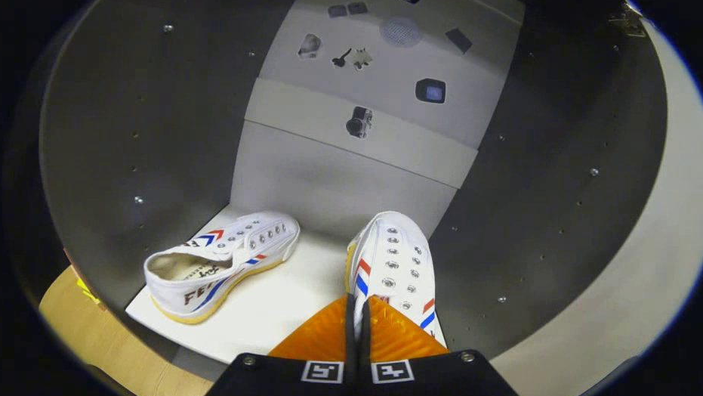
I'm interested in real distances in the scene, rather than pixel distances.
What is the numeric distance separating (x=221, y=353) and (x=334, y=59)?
0.413 meters

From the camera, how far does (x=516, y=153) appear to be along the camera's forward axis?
24.0 centimetres

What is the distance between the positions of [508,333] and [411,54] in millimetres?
400

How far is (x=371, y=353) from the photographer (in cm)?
8.2

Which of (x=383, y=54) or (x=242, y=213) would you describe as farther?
(x=242, y=213)

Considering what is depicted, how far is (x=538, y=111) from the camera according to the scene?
20.5 cm

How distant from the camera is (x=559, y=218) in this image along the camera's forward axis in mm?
151

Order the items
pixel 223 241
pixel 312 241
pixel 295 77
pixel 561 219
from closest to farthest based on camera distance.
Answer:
pixel 561 219 → pixel 223 241 → pixel 295 77 → pixel 312 241

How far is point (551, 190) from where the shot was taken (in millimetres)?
170

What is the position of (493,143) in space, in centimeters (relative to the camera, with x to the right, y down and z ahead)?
(19.6, -8.5, 29.6)

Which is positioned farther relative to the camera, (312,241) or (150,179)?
(312,241)

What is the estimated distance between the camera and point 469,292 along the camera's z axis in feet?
0.788

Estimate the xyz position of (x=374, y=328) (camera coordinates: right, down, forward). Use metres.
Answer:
(0.010, 0.072, 0.104)

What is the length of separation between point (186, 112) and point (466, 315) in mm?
376

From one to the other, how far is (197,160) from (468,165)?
1.211 feet

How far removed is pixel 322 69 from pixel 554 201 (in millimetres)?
332

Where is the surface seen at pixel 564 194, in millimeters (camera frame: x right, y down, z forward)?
(180, -2, 152)

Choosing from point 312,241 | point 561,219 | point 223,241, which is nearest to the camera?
point 561,219

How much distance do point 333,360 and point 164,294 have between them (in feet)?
0.530

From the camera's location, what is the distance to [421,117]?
1.069ft

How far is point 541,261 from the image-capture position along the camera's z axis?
6.18 inches

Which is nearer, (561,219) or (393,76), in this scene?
(561,219)

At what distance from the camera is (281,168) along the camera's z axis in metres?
0.357
